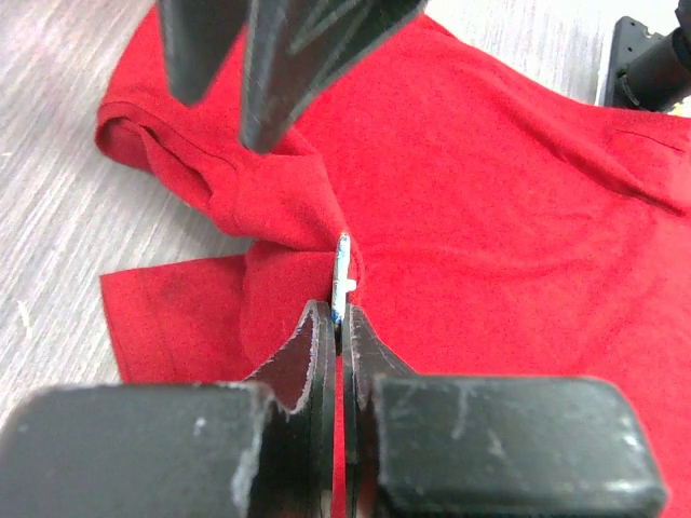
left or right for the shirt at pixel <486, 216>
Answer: right
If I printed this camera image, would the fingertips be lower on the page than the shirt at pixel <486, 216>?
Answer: yes
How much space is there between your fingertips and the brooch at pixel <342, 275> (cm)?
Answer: 2.3 cm
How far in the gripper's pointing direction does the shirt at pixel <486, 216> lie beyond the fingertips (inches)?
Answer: 7.1 in
